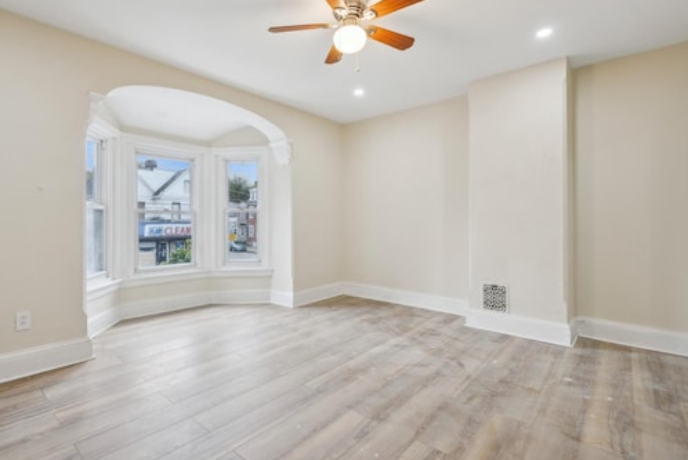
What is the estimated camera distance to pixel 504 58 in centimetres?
331

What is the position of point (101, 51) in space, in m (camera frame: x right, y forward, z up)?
(-2.14, 2.66, 1.57)

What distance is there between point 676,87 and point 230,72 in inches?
161

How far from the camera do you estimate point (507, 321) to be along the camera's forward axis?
3.71 metres

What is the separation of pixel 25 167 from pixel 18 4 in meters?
1.17

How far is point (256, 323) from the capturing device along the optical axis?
3804mm

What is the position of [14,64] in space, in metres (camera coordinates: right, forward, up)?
(-2.49, 2.21, 1.25)

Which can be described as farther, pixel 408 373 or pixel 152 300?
pixel 152 300

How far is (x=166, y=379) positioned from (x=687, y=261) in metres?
4.43

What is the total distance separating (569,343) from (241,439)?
3068mm

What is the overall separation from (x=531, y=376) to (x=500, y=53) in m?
2.78

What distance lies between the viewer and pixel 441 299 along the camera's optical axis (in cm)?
459

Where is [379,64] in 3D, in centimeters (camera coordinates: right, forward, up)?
(33, 331, 166)

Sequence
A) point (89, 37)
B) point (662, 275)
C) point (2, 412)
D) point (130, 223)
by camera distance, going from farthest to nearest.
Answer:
1. point (130, 223)
2. point (662, 275)
3. point (89, 37)
4. point (2, 412)

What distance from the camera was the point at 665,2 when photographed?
2.55 meters

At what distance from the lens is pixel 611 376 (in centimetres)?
283

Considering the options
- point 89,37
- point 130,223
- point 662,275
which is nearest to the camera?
point 89,37

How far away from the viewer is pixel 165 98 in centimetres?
344

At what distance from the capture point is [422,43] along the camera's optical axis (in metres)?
2.95

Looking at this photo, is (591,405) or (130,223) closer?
(591,405)

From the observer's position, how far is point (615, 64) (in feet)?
11.3

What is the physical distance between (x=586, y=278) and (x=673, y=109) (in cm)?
167

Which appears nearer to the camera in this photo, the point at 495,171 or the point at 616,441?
the point at 616,441
